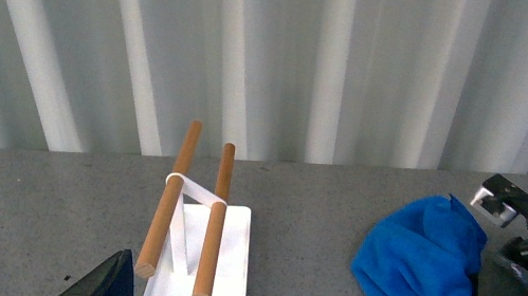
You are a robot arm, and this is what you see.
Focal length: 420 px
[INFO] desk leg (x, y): no desk leg in view
